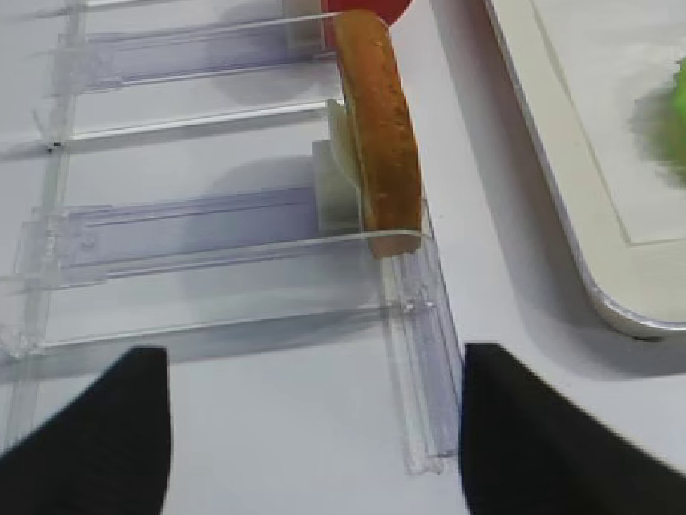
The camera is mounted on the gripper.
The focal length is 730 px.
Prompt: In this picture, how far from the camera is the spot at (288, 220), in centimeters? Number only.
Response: 34

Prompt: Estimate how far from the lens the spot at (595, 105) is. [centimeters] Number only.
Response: 37

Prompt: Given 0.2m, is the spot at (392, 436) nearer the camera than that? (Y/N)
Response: N

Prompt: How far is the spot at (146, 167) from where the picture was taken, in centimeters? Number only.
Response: 36

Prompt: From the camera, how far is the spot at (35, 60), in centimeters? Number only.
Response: 41

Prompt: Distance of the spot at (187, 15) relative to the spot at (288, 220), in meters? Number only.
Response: 0.16

